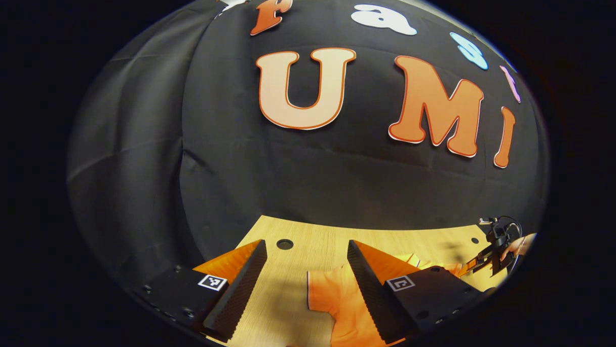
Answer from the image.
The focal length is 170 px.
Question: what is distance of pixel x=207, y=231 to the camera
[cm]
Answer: 54.4

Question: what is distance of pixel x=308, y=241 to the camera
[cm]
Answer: 51.8

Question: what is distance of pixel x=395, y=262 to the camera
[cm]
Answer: 9.2

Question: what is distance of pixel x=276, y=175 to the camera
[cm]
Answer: 54.6

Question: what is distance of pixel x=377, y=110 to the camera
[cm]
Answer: 39.0

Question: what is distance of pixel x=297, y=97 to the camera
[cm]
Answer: 43.7

